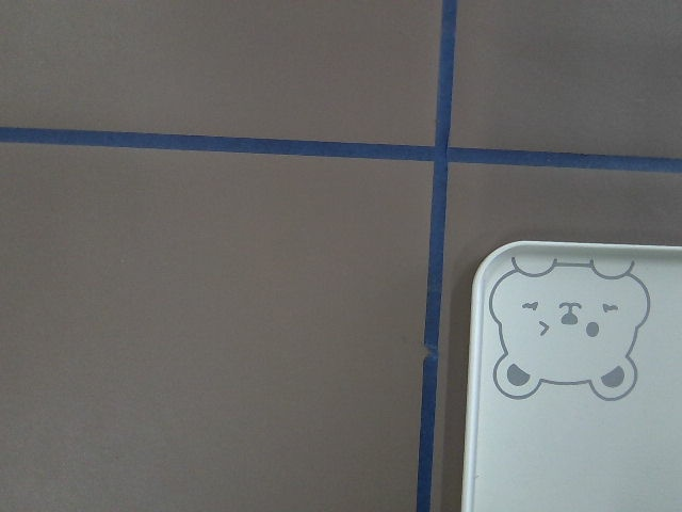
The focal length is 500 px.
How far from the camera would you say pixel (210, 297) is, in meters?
0.340 meters
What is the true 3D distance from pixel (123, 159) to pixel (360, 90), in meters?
0.167 meters
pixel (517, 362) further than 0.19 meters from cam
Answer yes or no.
yes
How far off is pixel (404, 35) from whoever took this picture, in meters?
0.334 meters
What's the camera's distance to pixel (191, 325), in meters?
0.340 meters
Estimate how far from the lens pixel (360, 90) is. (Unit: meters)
0.335 meters
